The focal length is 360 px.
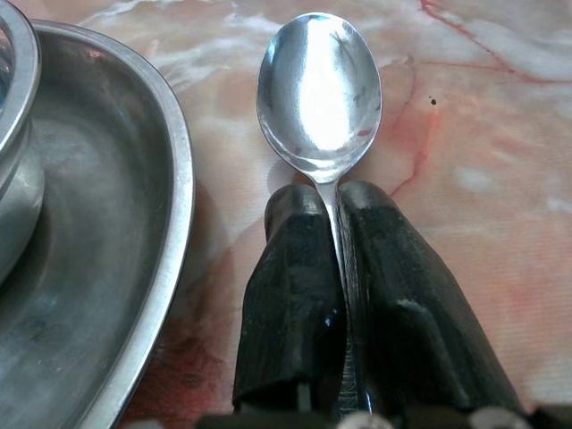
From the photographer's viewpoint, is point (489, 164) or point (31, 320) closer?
point (31, 320)

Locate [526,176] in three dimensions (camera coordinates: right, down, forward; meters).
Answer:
(0.085, -0.012, 0.122)

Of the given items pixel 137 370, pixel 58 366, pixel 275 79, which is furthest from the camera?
pixel 275 79

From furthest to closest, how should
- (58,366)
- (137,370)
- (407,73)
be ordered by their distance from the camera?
(407,73) → (58,366) → (137,370)

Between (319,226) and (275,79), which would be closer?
(319,226)

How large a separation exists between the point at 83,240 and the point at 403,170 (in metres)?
0.11

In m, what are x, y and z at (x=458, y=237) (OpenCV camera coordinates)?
(0.054, 0.008, 0.109)

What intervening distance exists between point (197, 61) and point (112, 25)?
0.200ft

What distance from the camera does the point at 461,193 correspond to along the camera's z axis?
0.12 meters

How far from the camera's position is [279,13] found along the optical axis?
180 mm

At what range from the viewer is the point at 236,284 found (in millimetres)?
90

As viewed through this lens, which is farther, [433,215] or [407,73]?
[407,73]

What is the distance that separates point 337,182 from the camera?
107mm

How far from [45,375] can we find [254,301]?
0.08 meters

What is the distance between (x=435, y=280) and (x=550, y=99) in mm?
131

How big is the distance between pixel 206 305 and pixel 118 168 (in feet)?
0.19

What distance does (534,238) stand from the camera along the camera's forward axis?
0.352 feet

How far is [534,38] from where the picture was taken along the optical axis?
0.16 m

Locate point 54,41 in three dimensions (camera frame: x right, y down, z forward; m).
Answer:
(-0.080, -0.059, 0.125)

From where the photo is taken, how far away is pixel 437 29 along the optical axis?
172 mm

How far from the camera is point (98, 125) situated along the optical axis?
0.13 m

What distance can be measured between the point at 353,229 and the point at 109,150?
9.4cm

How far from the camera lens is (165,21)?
187 mm
